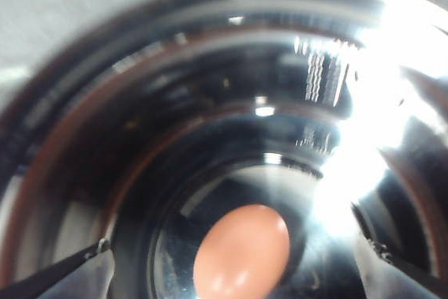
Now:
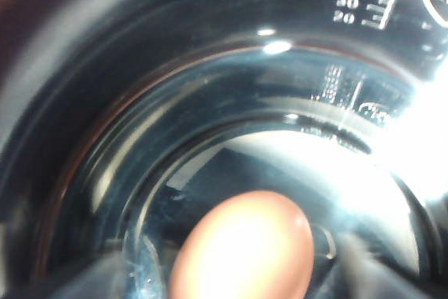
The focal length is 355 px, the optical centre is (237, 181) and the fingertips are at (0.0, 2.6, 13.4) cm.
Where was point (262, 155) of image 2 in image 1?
[253, 183]
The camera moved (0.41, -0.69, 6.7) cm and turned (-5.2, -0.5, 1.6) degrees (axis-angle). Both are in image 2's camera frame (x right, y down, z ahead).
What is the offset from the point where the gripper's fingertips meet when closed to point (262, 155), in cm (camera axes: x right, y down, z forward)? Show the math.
Match in image 1: (253, 183)
Lens distortion: small
Without the rotation = (253, 183) rotated by (5.2, 0.5, -1.6) degrees = (256, 150)
Shift in x = 256 - 262 = -6 px, too small to triangulate
Depth by eye ≈ 17.6 cm
Right of the camera = (x - centre x) · depth / focal length = (262 - 237) · 17.6 / 355 = 1.2 cm
Down from the camera = (y - centre y) · depth / focal length = (155 - 181) · 17.6 / 355 = -1.3 cm
From the fingertips = (right, down, depth) - fingertips = (1.2, -1.3, 17.6) - (0.0, 2.6, 13.4) = (1.2, -3.9, 4.2) cm
If I closed now, would that point be between the fingertips? no
